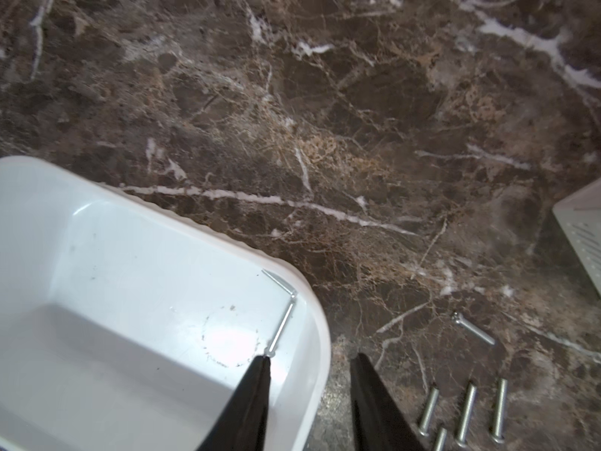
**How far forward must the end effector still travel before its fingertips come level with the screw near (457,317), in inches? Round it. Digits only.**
3

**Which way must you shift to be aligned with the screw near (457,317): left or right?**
right

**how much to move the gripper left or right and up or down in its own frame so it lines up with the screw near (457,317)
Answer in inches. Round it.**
right: 4; down: 2

